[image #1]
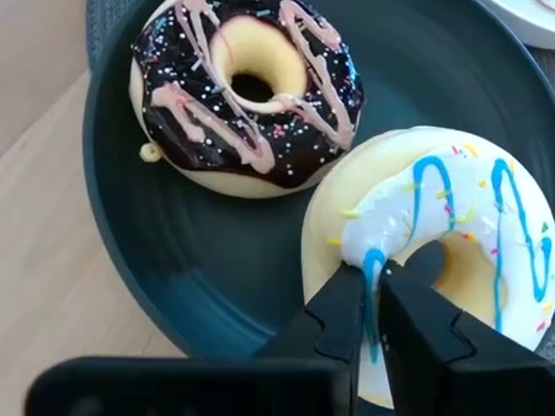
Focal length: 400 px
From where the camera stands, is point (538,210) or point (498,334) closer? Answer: point (498,334)
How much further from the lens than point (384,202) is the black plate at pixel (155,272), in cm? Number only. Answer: 2.1
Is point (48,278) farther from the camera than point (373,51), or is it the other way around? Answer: point (373,51)
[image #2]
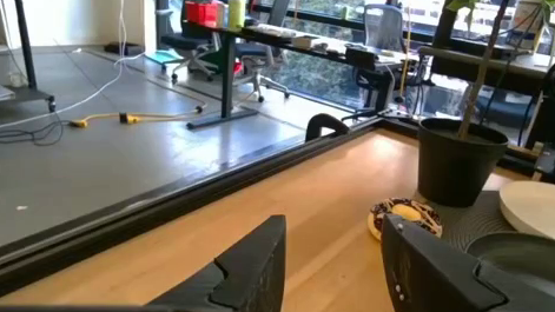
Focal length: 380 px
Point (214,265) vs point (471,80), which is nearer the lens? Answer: point (214,265)
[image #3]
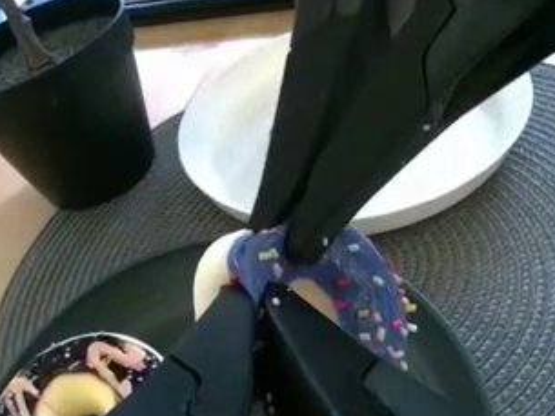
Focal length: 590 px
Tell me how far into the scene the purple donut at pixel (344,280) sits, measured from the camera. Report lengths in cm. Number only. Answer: 12.0
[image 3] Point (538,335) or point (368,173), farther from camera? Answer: point (538,335)
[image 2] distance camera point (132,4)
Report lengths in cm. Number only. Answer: 507.3
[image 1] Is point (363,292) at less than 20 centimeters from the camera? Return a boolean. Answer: true
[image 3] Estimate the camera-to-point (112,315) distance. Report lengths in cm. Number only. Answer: 26.8
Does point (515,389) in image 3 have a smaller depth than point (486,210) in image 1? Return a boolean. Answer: false
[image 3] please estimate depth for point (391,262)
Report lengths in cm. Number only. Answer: 28.2
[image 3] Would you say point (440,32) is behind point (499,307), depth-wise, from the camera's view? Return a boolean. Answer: false
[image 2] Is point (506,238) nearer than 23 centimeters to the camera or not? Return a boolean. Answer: false
